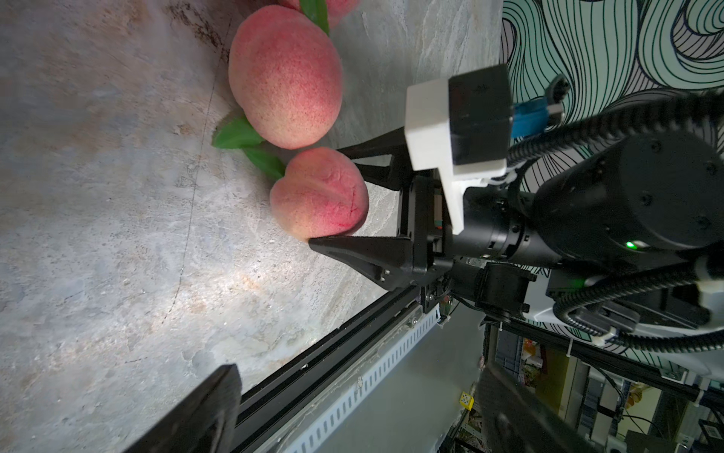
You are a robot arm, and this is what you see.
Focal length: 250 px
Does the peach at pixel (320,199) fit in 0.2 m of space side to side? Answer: yes
